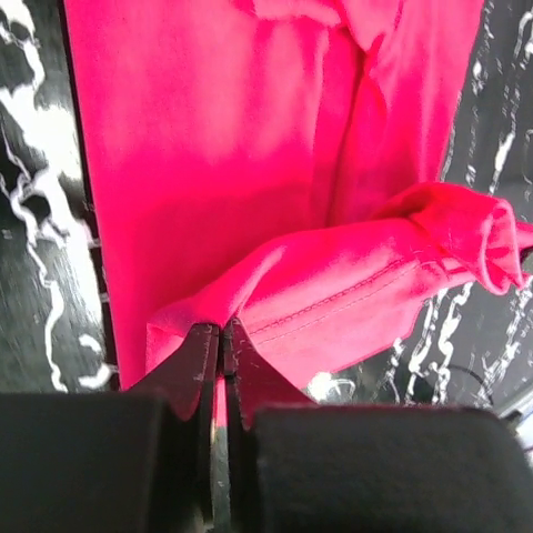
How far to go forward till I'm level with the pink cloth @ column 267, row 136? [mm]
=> 92 millimeters.
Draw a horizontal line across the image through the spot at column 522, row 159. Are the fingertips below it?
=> Yes.
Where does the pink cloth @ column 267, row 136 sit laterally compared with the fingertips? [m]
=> Right: 0.019 meters.
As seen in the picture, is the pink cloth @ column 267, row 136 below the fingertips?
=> No.
